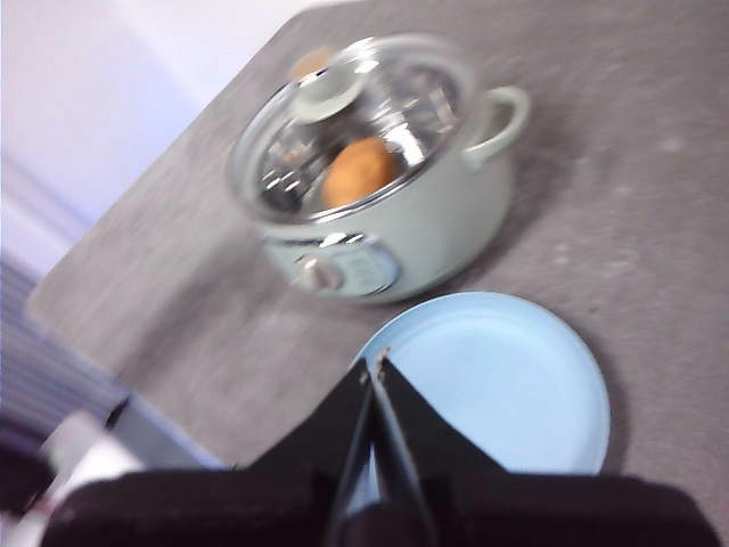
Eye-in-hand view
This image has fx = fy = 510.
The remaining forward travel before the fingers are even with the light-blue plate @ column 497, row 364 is 0.233 meters.
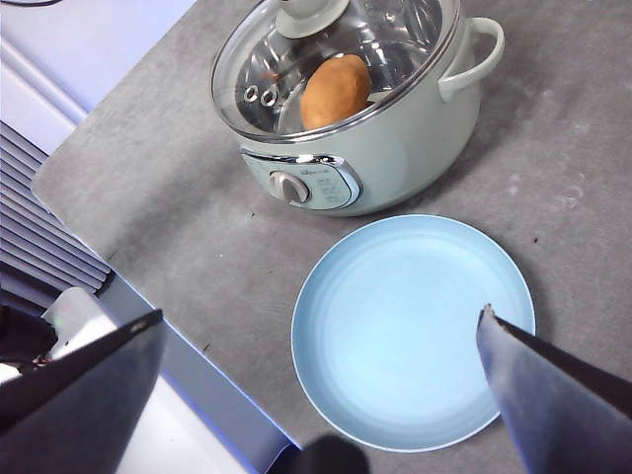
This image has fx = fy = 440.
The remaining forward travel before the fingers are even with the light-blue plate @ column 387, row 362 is 0.195 meters.
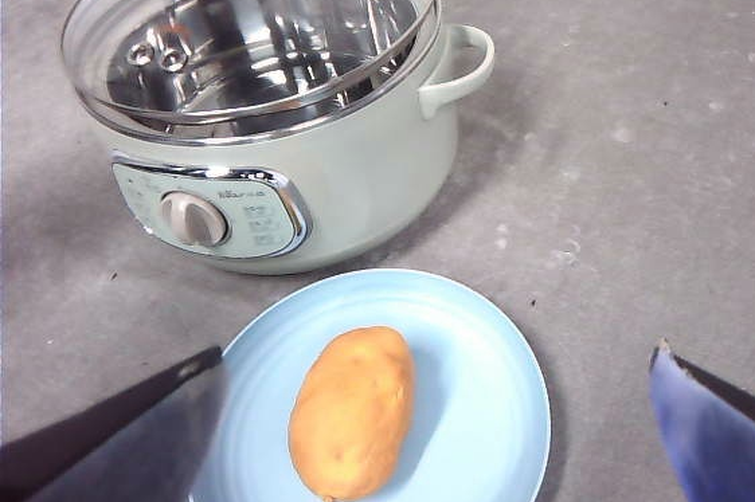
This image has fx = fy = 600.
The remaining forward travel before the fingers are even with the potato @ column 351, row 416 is 0.134 meters.
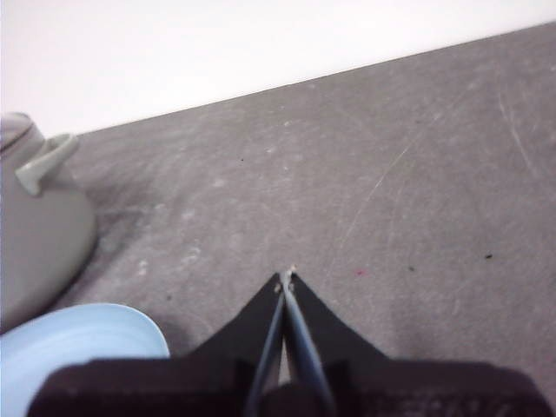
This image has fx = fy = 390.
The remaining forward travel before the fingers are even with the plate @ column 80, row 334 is 0.132 meters.
